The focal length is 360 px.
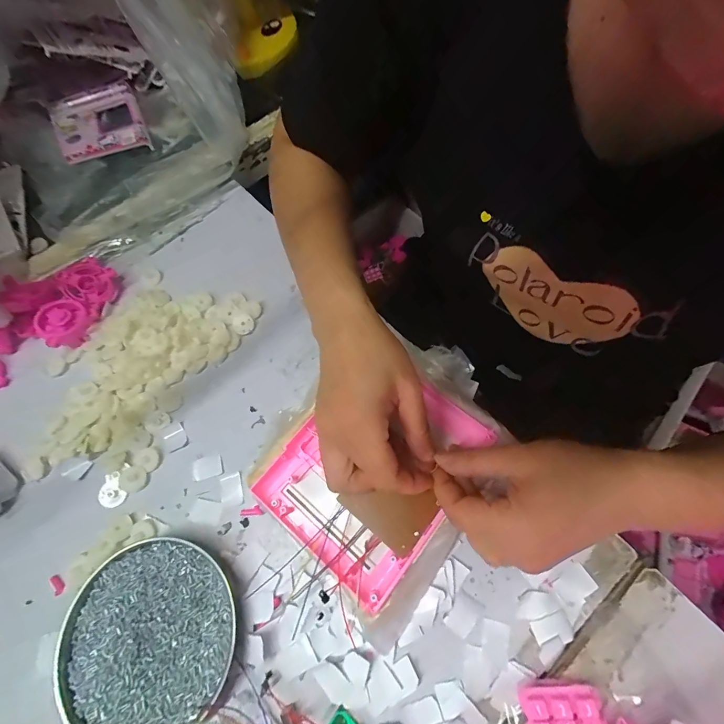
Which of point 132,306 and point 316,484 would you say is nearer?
point 316,484

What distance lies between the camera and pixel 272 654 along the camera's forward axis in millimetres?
280

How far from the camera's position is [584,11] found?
6.66 inches

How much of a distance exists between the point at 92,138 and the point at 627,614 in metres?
0.79

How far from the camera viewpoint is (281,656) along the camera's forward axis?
0.28 metres

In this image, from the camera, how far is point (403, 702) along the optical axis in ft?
0.87

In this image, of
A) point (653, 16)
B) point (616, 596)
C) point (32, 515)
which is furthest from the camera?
point (32, 515)

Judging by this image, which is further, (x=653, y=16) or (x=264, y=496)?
(x=264, y=496)

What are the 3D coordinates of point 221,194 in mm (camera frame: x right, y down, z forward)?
(-185, -221, 474)

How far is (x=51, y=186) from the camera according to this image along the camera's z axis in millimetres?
488

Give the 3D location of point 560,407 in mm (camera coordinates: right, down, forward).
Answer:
(197, 46, 357)

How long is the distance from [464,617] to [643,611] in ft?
0.43

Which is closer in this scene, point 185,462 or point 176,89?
point 185,462

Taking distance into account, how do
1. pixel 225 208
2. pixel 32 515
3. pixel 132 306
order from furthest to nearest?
pixel 225 208, pixel 132 306, pixel 32 515

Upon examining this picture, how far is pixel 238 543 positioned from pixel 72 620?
0.451 feet

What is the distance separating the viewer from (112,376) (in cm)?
37.7

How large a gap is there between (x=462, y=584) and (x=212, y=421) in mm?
271

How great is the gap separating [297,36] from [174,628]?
81.8cm

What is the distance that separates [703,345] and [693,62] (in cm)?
19.5

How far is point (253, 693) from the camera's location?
10.79 inches

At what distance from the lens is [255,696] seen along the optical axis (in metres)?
0.27

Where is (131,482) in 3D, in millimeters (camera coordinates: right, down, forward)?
(-215, 113, 336)

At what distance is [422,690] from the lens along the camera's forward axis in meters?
0.27
